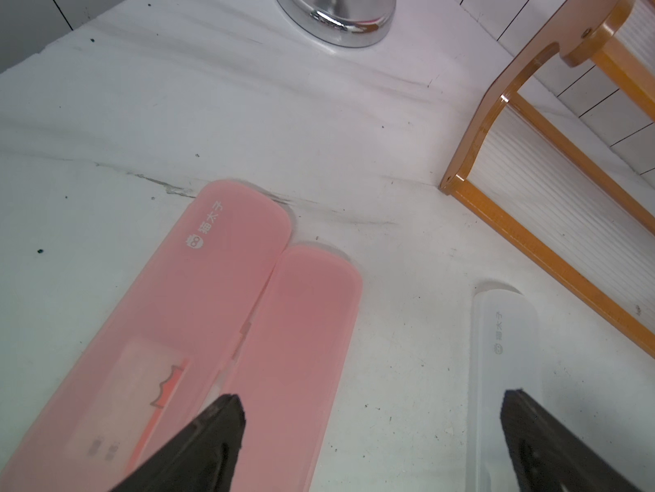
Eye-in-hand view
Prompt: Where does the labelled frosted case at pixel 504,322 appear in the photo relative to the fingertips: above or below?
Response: above

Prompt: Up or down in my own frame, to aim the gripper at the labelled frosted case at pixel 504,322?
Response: down

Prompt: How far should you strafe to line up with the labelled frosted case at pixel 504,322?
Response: 15.0 centimetres to the right

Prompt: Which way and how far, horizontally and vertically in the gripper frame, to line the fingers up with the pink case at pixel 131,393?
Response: 14.2 centimetres to the left; 6.4 centimetres down

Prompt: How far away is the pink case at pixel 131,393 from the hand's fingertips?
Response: 16.4 centimetres

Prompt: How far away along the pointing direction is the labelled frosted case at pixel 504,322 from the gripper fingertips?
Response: 16.4 centimetres

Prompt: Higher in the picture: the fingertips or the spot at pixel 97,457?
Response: the fingertips

